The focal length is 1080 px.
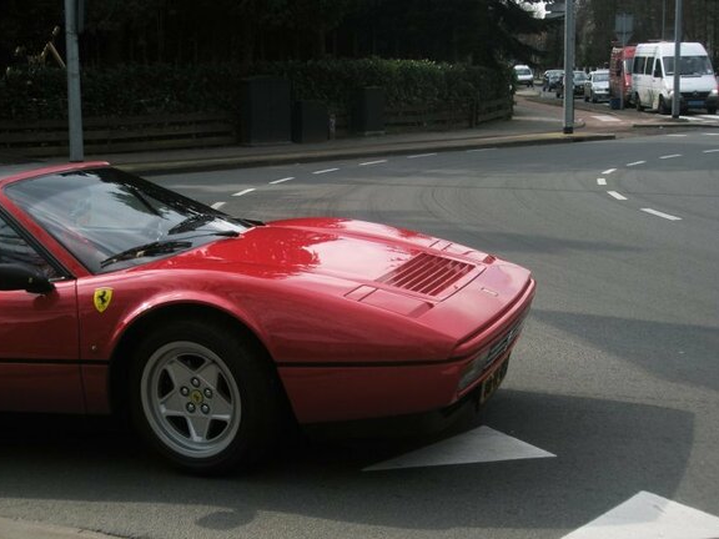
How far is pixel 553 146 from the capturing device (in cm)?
2738

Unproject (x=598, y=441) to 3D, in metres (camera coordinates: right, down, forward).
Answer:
(1.05, 0.76, 4.75)

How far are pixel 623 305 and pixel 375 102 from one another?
23604 mm

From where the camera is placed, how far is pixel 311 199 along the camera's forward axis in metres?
15.4

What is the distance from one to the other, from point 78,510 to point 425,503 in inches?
52.8

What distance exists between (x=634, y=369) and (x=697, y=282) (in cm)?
291

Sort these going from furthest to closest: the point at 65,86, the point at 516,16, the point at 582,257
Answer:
the point at 516,16 > the point at 65,86 > the point at 582,257

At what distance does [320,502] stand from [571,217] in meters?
9.29

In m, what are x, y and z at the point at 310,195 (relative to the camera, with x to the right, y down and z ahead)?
(-0.74, -1.11, 16.05)

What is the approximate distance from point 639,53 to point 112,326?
142 ft

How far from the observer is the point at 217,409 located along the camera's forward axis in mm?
4305

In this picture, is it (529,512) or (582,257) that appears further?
(582,257)

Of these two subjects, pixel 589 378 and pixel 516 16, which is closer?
pixel 589 378

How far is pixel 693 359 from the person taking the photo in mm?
6081

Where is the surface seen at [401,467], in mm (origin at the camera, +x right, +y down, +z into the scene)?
(173, 821, 4472)

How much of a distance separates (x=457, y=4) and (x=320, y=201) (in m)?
26.1

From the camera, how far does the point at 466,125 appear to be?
34864mm

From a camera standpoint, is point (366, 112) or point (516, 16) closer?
point (366, 112)

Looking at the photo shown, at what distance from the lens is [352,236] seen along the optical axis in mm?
5344

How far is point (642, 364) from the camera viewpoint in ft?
19.7

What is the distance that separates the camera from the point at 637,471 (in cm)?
437

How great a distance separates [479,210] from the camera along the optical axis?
13.9 m

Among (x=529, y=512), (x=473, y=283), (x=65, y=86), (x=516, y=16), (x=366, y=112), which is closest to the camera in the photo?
(x=529, y=512)
